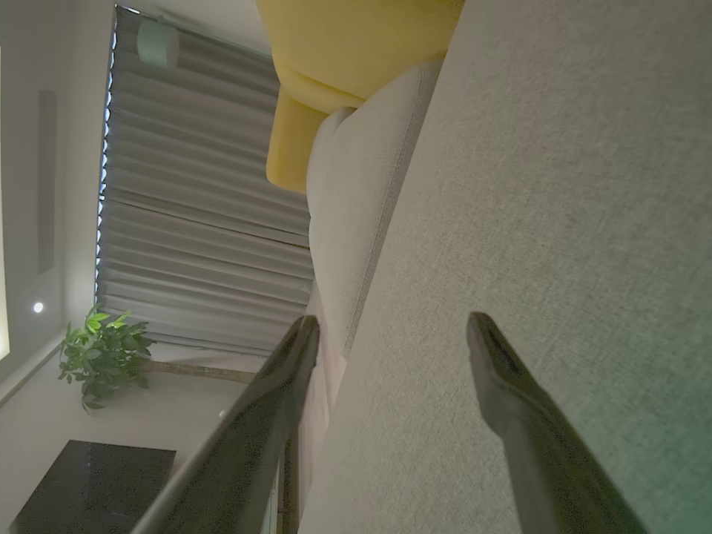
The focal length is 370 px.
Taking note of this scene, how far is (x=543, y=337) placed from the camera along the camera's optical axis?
0.142 m

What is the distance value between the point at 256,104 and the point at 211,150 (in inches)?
23.54

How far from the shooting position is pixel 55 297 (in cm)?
364.6

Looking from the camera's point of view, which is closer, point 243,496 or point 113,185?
point 243,496

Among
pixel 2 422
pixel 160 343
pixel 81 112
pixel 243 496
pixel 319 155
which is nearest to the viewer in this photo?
pixel 243 496

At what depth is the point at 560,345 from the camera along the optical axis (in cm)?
13.4

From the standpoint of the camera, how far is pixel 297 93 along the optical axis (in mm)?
2128

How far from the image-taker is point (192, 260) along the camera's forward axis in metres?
3.864

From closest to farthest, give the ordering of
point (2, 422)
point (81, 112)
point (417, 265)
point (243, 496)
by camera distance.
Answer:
point (243, 496)
point (417, 265)
point (2, 422)
point (81, 112)

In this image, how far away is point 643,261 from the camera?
0.367 ft

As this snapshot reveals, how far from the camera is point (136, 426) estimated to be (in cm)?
298.0

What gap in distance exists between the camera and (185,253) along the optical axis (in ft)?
12.570

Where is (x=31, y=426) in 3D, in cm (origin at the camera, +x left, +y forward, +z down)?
(239.9, 271.7, 117.5)

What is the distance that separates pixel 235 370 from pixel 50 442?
4.630ft

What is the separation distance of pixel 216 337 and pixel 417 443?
4.291 metres

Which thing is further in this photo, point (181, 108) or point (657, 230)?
point (181, 108)

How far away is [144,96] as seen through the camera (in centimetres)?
338.7

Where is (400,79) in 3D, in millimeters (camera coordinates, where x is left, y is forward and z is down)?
(-79, 666, -331)

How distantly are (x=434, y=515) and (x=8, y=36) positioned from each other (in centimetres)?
365.2

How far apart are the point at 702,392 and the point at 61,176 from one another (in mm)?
4328

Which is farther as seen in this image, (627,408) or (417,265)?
(417,265)

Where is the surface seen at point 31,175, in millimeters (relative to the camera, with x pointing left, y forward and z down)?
(2548, 3057, -717)

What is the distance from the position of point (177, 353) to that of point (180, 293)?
2.146 ft
